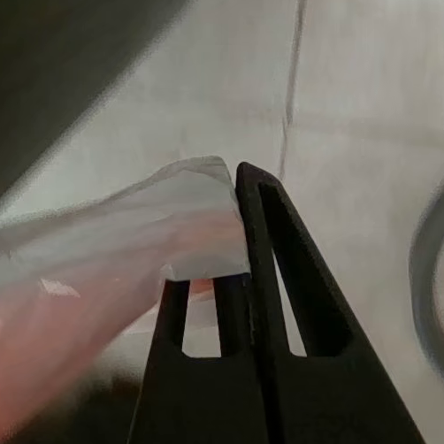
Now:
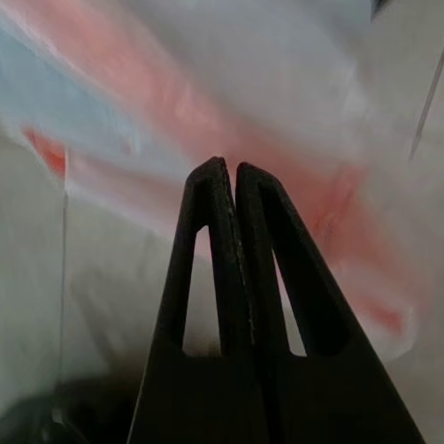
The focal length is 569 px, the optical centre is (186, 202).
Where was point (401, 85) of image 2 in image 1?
[255, 61]
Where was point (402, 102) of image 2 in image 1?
[261, 81]
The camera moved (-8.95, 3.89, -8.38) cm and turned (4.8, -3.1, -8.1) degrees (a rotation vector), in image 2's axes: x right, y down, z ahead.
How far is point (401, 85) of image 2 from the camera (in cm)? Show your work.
Match in image 1: (255, 61)
Lens distortion: small
With the camera's turn undone = (255, 61) rotated by (-4.8, 3.1, 8.1) degrees = (301, 123)
Disparity in x = 301 − 401 = -100 px
Pixels from centre = 301 − 186 = 115 px
Depth = (focal length × move right − pixels from centre × move ahead) ÷ disparity = (569 × (-8.95) − 115 × (-8.38)) ÷ (-100) = (-5092.55 − (-963.7)) ÷ (-100) = -4128.85 ÷ (-100) = 41.3 cm
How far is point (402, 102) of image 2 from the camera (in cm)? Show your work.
Match in image 1: (261, 81)
Lens distortion: small
With the camera's turn undone = (261, 81) rotated by (-4.8, 3.1, 8.1) degrees = (304, 143)
Disparity in x = 304 − 402 = -98 px
Pixels from centre = 304 − 186 = 118 px
Depth = (focal length × move right − pixels from centre × move ahead) ÷ disparity = (569 × (-8.95) − 118 × (-8.38)) ÷ (-98) = (-5092.55 − (-988.84)) ÷ (-98) = -4103.71 ÷ (-98) = 41.9 cm
